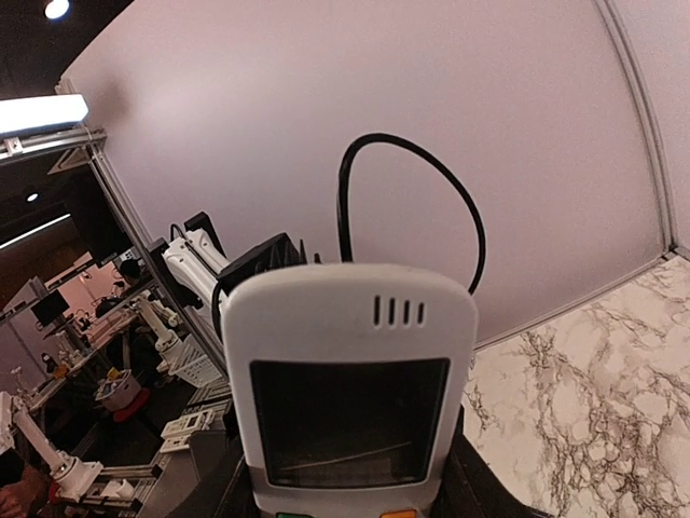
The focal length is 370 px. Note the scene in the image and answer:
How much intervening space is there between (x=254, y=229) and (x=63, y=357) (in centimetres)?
295.5

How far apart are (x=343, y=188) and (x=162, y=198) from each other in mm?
377

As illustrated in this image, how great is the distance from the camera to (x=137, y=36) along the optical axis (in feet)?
1.919

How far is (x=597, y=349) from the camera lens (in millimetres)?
468

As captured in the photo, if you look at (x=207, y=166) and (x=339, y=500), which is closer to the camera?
(x=339, y=500)

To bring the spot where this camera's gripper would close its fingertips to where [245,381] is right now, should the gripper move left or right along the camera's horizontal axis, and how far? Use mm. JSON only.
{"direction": "left", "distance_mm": 20}

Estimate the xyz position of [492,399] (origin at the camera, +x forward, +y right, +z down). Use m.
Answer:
(0.513, 0.241, 0.222)

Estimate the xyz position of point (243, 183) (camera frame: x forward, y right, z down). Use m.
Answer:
(0.670, -0.174, -0.134)

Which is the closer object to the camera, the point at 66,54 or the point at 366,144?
the point at 366,144

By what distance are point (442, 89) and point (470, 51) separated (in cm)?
8.5

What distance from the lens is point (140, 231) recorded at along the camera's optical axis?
731 millimetres

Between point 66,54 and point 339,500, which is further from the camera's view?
point 66,54

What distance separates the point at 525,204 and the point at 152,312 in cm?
130.4

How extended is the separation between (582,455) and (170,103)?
87.1 centimetres

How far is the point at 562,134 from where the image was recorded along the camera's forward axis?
55.5 centimetres

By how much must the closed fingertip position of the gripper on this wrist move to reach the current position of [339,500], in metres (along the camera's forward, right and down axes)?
(-0.019, -0.002, 0.006)

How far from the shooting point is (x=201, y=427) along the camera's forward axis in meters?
0.798

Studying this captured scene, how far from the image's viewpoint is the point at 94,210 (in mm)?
805

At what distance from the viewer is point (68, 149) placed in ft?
1.940

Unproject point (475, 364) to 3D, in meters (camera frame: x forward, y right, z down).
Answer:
(0.606, 0.245, 0.190)

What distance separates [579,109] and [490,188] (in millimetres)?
232

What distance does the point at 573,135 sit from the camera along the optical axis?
0.552 meters

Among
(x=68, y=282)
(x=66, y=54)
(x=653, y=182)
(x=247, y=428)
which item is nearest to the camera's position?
(x=247, y=428)

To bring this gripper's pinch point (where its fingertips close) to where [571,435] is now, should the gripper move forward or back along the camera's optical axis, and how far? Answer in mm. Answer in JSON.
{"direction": "forward", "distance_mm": 281}

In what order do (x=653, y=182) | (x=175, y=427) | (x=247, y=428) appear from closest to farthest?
1. (x=247, y=428)
2. (x=653, y=182)
3. (x=175, y=427)

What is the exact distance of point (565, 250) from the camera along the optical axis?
626 millimetres

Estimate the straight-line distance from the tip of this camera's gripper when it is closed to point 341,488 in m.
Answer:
0.021
